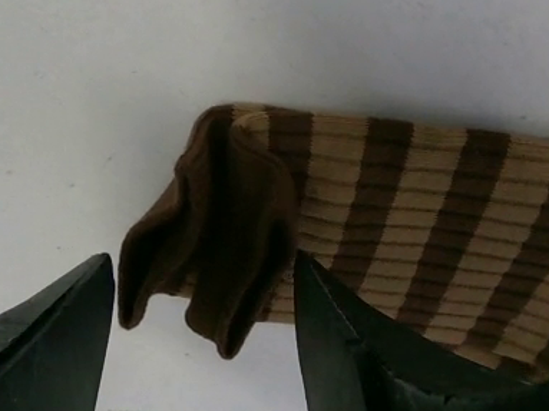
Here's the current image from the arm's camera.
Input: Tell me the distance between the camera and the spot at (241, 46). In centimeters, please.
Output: 13.5cm
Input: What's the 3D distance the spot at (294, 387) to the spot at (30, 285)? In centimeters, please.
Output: 10.8cm
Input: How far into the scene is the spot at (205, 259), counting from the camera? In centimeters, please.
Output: 16.1cm
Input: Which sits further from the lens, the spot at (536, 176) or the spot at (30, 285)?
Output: the spot at (30, 285)
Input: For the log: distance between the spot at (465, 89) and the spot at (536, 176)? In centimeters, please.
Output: 3.0cm
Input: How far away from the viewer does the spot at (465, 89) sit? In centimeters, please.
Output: 14.1cm
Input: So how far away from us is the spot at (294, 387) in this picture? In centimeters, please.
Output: 22.4cm
